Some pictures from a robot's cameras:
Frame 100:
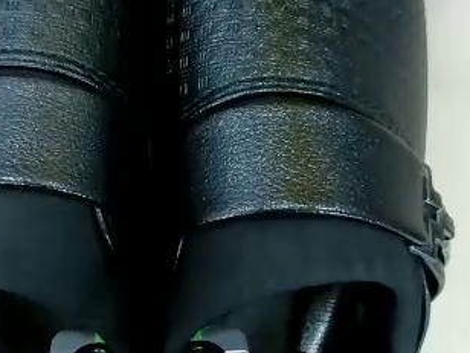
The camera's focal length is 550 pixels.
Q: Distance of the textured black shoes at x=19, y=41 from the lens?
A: 10.0 centimeters
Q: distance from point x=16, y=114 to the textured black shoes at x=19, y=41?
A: 1.5 centimeters
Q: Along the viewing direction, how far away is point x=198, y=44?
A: 11.9 centimeters
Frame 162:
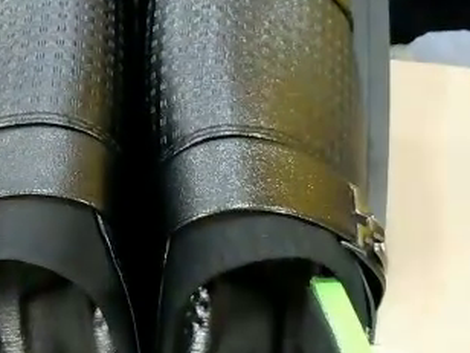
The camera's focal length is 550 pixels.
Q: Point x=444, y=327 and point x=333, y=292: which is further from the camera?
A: Point x=444, y=327
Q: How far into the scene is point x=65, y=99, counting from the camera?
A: 14.0 centimeters
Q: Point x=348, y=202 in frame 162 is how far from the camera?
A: 14.3 centimeters
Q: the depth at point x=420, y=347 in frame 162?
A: 32.0 centimeters
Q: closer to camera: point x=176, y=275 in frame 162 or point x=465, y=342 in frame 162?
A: Point x=176, y=275 in frame 162
